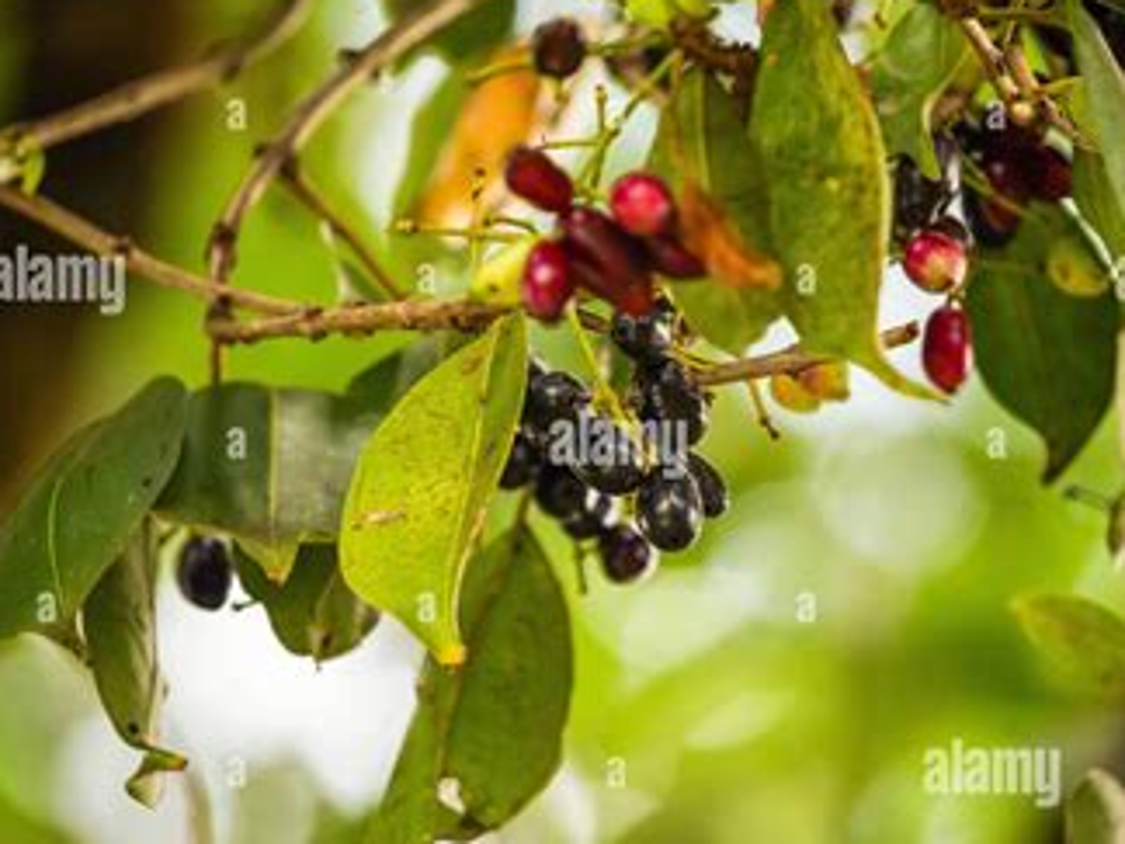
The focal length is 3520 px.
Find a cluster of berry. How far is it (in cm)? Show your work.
Location: (616, 460)
Edge pixels: (616, 317), (630, 581)
Size in the image = √((630 − 616)² + (581 − 317)²) = 264 px
Physical size ≈ 4.1 cm
Depth = focal length × physical size / size in the image = 3520 × 4.1 / 264 = 54.7 cm
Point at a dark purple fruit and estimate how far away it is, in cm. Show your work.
Location: (609, 262)
Edge pixels: (571, 210), (647, 310)
Size in the image = √((647 − 571)² + (310 − 210)²) = 126 px
Physical size ≈ 1.8 cm
Depth = focal length × physical size / size in the image = 3520 × 1.8 / 126 = 50.3 cm
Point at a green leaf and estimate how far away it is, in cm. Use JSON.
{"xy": [824, 182], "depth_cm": 47.6}
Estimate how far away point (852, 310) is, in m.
0.47
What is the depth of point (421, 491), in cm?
52.4
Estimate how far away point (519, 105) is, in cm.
78.1
